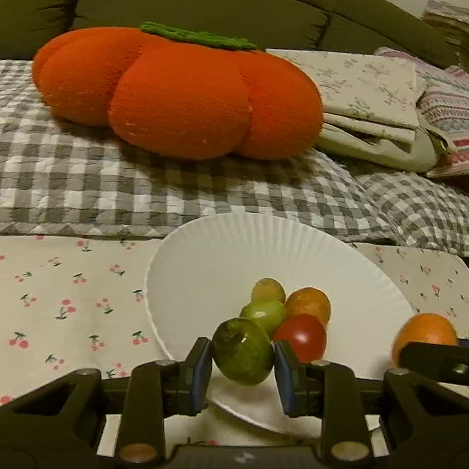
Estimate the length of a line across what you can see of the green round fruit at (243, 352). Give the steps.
Real size: about 2.9 cm
Edge pixels: (240, 318), (246, 385)
Size in the image = sqrt((246 - 240)^2 + (385 - 318)^2) = 67 px
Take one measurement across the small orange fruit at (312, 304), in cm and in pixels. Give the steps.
Real size: about 3.4 cm
Edge pixels: (287, 299), (330, 309)
Size in the image = sqrt((330 - 287)^2 + (309 - 299)^2) = 44 px
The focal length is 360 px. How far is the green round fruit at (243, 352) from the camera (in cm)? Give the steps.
Distance from the camera = focal length * real size / size in the image = 360 * 2.9 / 67 = 15.6 cm
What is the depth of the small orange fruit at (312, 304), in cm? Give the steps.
Distance from the camera = focal length * real size / size in the image = 360 * 3.4 / 44 = 27.8 cm
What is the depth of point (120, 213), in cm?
30.3
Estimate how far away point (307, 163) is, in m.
0.46
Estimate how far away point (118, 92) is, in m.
0.27
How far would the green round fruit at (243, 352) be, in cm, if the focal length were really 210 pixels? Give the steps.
Distance from the camera = focal length * real size / size in the image = 210 * 2.9 / 67 = 9.1 cm
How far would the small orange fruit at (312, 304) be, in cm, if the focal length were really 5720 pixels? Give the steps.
Distance from the camera = focal length * real size / size in the image = 5720 * 3.4 / 44 = 442.0 cm
